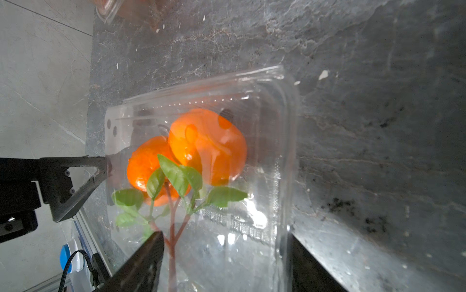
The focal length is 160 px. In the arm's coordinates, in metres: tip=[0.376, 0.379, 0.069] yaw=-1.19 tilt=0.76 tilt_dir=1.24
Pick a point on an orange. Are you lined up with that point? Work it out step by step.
Orange: pixel (212, 156)
Where the gripper would land if it went straight down: (261, 211)
Error right in the image ≈ -0.015 m
Error up in the image ≈ 0.044 m
Image right, in the arm's axes = (cos(yaw), sin(yaw)) = (cos(-1.19), sin(-1.19)) = (0.372, -0.928)
Image up, in the arm's axes = (-sin(yaw), cos(yaw)) = (0.928, 0.372)
Move = error right × image right + error up × image up = -0.015 × (0.372, -0.928) + 0.044 × (0.928, 0.372) = (0.035, 0.030) m
New position = tip + move = (0.376, 0.379) + (0.035, 0.030) = (0.411, 0.409) m
Distance to move = √(0.035² + 0.030²) = 0.046 m
Lined up (within 0.02 m)? 0.046 ≥ 0.02, so no
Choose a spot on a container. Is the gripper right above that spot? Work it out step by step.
Container: pixel (217, 258)
Where the gripper would land if it went straight down: (261, 211)
Error right in the image ≈ -0.047 m
Error up in the image ≈ -0.056 m
Image right, in the arm's axes = (cos(yaw), sin(yaw)) = (cos(-1.19), sin(-1.19)) = (0.372, -0.928)
Image up, in the arm's axes = (-sin(yaw), cos(yaw)) = (0.928, 0.372)
Move = error right × image right + error up × image up = -0.047 × (0.372, -0.928) + (-0.056) × (0.928, 0.372) = (-0.069, 0.023) m
New position = tip + move = (0.376, 0.379) + (-0.069, 0.023) = (0.307, 0.402) m
Distance to move = √((-0.069)² + 0.023²) = 0.073 m
Lined up (within 0.02 m)? 0.073 ≥ 0.02, so no
